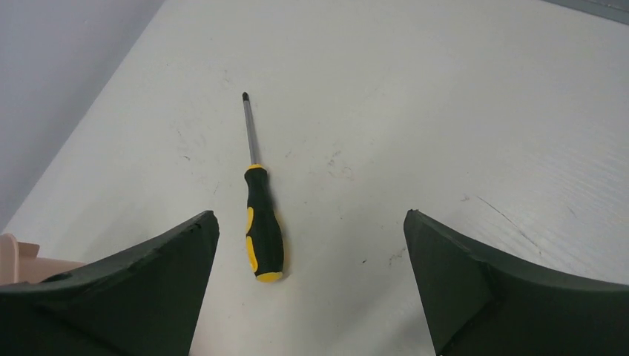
### What's the additional depth of the surface at (90, 134) compared with the bin at pixel (18, 253)?
[A] 15 centimeters [B] 29 centimeters [C] 8 centimeters [D] 56 centimeters
[B] 29 centimeters

### Distance of the screwdriver at pixel (262, 215) from camera < 10 centimeters?
[A] Yes [B] No
[B] No

### How far is the bin at pixel (18, 253) located from the surface at (257, 122)?
[A] 10 centimeters [B] 21 centimeters
[B] 21 centimeters

### Report the depth value at the surface at (184, 324).
[A] 11 centimeters [B] 24 centimeters
[A] 11 centimeters

### Could you check if the surface at (604, 87) is closer to the camera than 12 centimeters?
[A] No [B] Yes
[A] No

### Relative to the camera, is the surface at (145, 299) nearer than the surface at (294, 152)?
[A] Yes [B] No
[A] Yes

